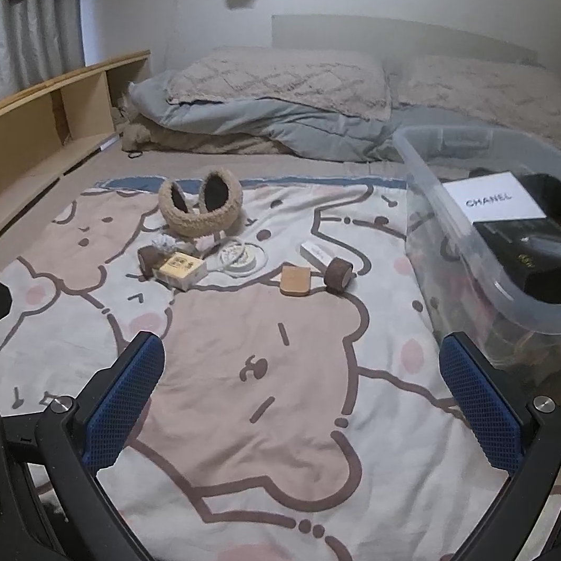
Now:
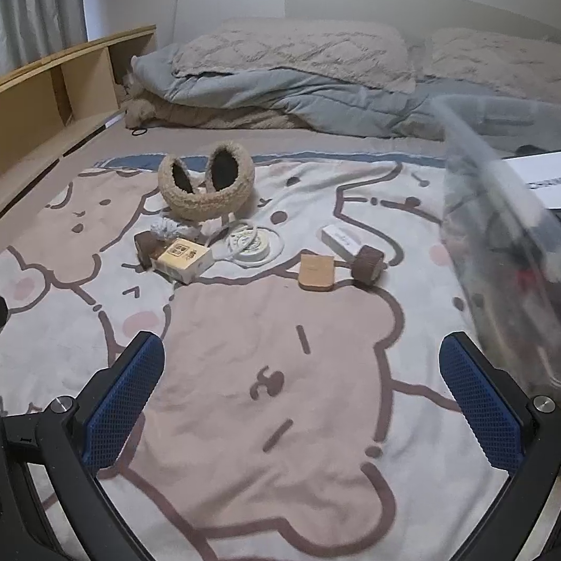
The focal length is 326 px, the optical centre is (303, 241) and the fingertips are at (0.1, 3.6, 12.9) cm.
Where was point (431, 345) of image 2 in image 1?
[391, 338]
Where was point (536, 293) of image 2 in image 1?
[468, 290]
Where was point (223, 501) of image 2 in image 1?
[218, 462]
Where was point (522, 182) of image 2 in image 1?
[457, 202]
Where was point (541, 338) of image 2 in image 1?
[474, 327]
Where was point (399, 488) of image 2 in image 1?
[363, 453]
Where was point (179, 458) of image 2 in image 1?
[181, 429]
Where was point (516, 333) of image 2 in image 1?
[459, 325]
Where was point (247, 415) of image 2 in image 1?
[237, 393]
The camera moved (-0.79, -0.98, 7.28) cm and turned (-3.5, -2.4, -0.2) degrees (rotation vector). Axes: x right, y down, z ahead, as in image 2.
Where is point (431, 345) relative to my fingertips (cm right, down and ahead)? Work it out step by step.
Match in image 1: (391, 338)
Lens distortion: too large to triangulate
Depth by eye ≈ 30.0 cm
Right of the camera ≈ 12.9 cm
Down from the camera ≈ 10.5 cm
From the fingertips = (right, down, depth) - fingertips = (12.9, 10.5, 30.0) - (0.1, 3.6, 12.9) = (12.8, 6.9, 17.1) cm
If I closed now, would that point be between the fingertips? no
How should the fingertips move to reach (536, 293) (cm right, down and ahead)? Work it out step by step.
Match in image 1: (468, 290)
Lens distortion: too large to triangulate
Depth by eye ≈ 18.9 cm
Right of the camera ≈ 16.8 cm
Down from the camera ≈ 3.8 cm
From the fingertips = (right, down, depth) - fingertips = (16.8, 3.8, 18.9) - (0.1, 3.6, 12.9) = (16.7, 0.2, 6.0) cm
If I closed now, would that point be between the fingertips? no
